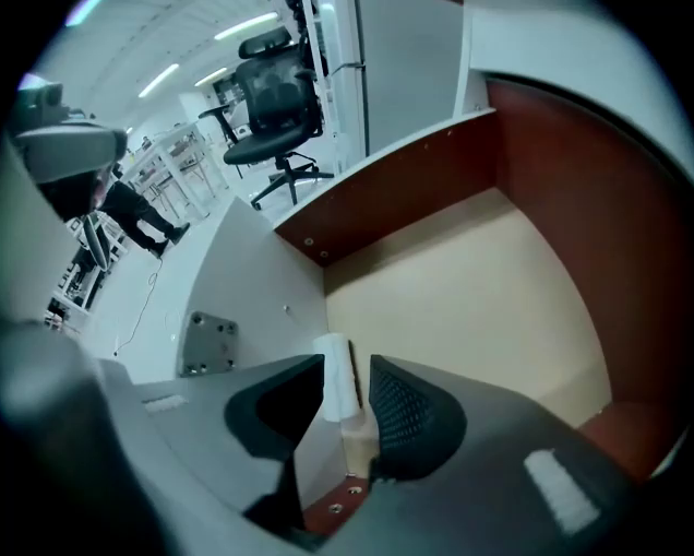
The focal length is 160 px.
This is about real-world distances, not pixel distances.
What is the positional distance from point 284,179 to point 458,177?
1.154 meters

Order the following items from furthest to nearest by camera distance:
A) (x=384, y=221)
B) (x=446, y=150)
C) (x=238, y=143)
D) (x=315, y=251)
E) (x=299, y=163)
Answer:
(x=299, y=163), (x=238, y=143), (x=315, y=251), (x=384, y=221), (x=446, y=150)

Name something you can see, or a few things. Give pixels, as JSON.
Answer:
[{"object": "cylinder", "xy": [336, 376]}, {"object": "drawer floor", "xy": [477, 293]}]

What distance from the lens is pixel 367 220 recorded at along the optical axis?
0.192m

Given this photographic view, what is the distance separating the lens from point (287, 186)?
120.6cm

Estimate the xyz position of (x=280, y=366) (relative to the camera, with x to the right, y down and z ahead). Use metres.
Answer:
(-0.033, 0.045, 0.075)

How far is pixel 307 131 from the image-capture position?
638 millimetres

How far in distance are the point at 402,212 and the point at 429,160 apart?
0.219 ft

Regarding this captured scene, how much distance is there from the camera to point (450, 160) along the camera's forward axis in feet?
0.423

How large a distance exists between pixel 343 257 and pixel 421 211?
0.123 m

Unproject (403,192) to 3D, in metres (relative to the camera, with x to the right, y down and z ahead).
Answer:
(0.061, -0.093, 0.163)

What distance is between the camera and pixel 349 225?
19.7 centimetres

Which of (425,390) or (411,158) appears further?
(411,158)

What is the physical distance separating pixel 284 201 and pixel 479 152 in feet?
4.034

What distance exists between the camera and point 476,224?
0.507ft

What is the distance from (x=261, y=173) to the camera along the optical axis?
1.458 m

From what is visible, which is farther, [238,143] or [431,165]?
[238,143]

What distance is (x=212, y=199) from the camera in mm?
1395
